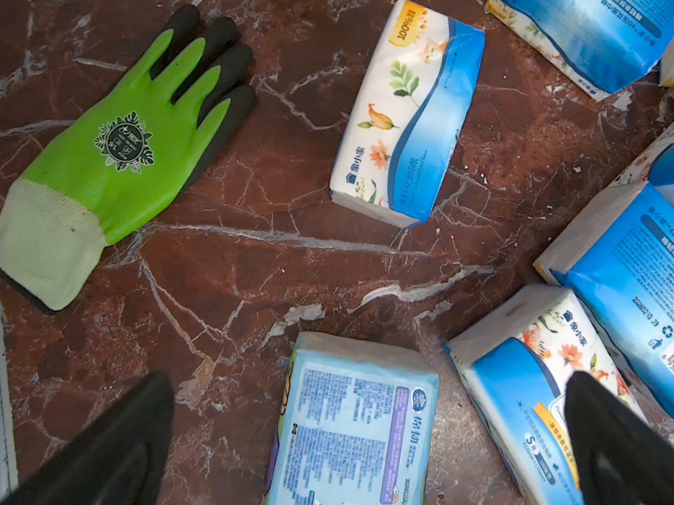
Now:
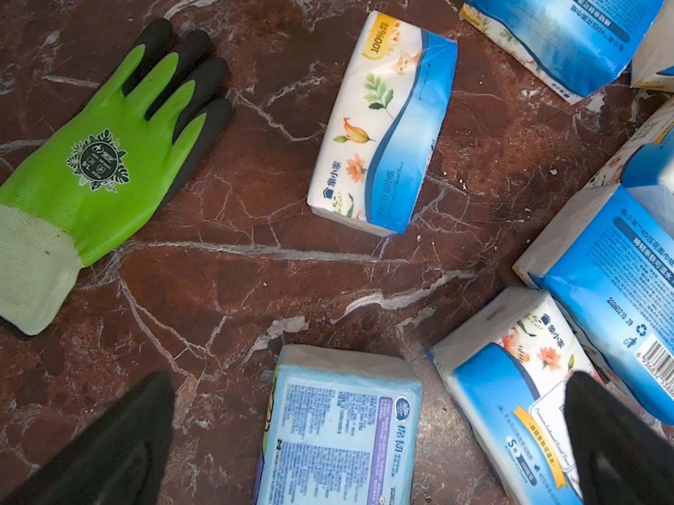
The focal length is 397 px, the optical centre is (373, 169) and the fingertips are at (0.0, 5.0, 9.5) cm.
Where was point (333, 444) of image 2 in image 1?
[348, 431]
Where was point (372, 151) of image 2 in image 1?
[396, 138]
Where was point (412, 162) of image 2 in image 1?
[436, 150]
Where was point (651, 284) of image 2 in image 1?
out of view
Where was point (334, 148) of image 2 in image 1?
[358, 133]
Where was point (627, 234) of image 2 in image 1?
[655, 233]
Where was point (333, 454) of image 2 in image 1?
[348, 441]
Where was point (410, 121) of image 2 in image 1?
[435, 110]
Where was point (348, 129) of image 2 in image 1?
[373, 115]
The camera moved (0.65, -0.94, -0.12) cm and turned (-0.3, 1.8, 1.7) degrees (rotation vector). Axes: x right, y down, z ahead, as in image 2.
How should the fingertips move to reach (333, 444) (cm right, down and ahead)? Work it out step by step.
Match in image 1: (348, 431)
Lens distortion: small, but non-square pixels can throw off triangulation
Estimated depth ≈ 25.3 cm
Right of the camera ≈ -2.5 cm
Down from the camera ≈ 16.4 cm
Offset = (right, down, depth) − fingertips = (-2.5, 16.4, 25.3) − (0.0, 5.0, 9.5) = (-2.5, 11.4, 15.8) cm
Would closing now pinch that exact spot? no
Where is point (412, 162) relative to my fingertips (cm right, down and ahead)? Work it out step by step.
Match in image 1: (436, 150)
Lens distortion: small, but non-square pixels can throw off triangulation
Estimated depth ≈ 25.9 cm
Right of the camera = (x − centre x) × depth / focal length = (412 − 373) × 25.9 / 397 = 2.5 cm
Down from the camera = (y − centre y) × depth / focal length = (162 − 169) × 25.9 / 397 = -0.5 cm
Offset = (right, down, depth) − fingertips = (2.5, -0.5, 25.9) − (0.0, 5.0, 9.5) = (2.5, -5.5, 16.4) cm
Would closing now pinch that exact spot? no
